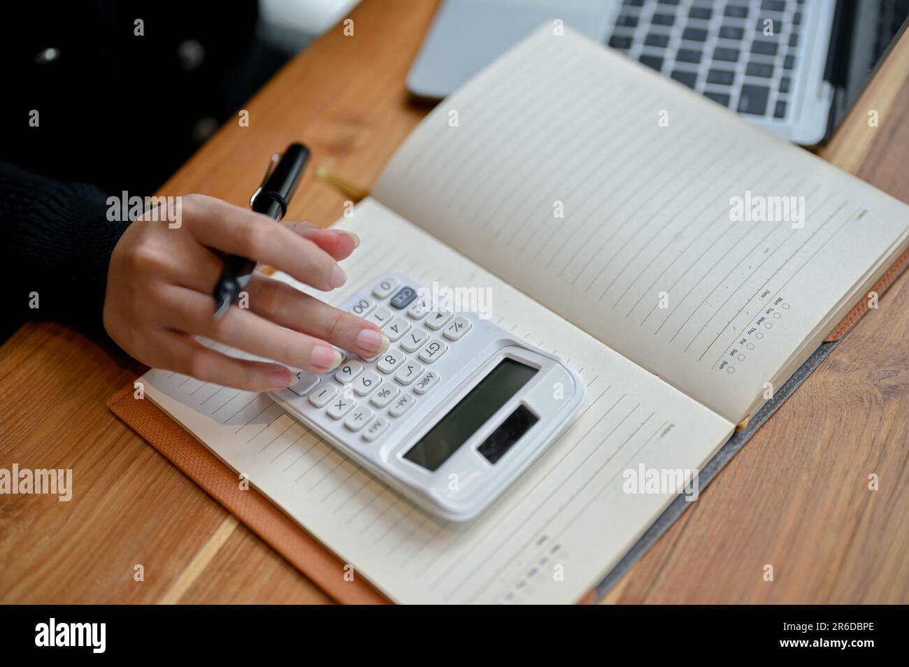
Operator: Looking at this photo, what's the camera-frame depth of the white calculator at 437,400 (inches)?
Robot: 19.3 in
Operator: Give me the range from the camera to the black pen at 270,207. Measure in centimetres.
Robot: 53.1 cm
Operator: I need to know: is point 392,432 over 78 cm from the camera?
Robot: no
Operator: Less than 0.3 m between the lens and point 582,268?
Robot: no
